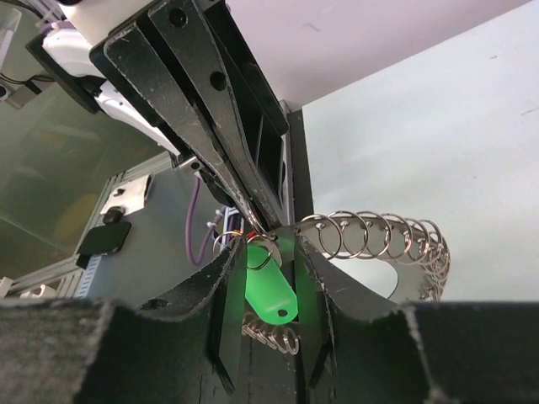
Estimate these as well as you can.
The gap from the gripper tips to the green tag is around 3 cm.
